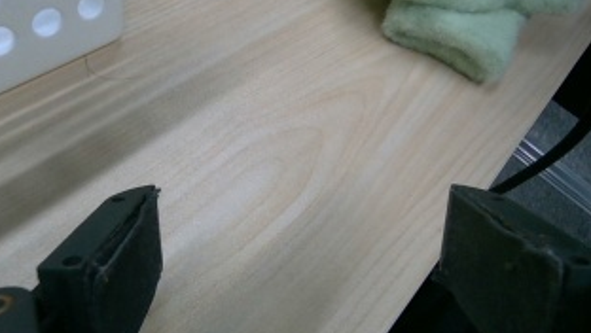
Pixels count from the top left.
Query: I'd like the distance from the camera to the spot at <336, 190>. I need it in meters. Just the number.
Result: 0.148
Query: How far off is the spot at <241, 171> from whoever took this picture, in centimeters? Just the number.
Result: 14.0
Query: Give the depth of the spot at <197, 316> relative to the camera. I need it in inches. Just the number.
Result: 4.4
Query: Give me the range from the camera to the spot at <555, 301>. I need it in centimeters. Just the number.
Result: 6.5
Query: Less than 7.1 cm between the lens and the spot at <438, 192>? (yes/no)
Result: no
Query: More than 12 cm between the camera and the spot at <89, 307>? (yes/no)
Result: no
